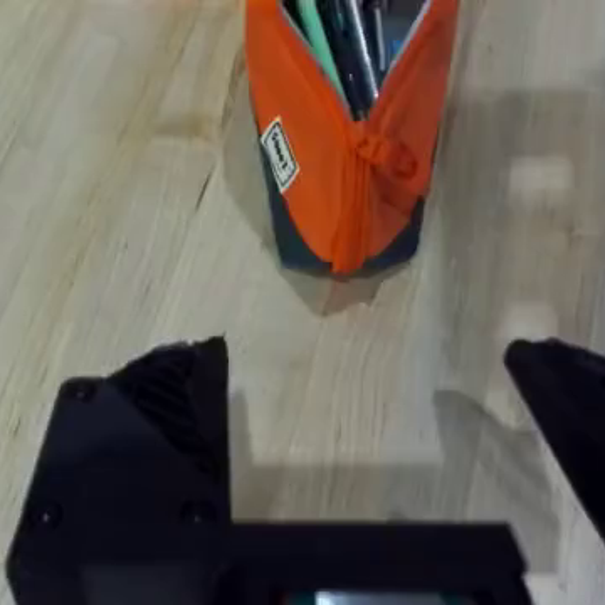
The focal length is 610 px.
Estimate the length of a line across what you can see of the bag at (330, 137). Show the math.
Real size ≈ 9.2 cm
Endpoints: (261, 137), (436, 137)
Size in the image = 436 - 261 = 175 px
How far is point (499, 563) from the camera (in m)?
0.09
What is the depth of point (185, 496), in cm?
12.0
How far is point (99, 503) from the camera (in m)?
0.12
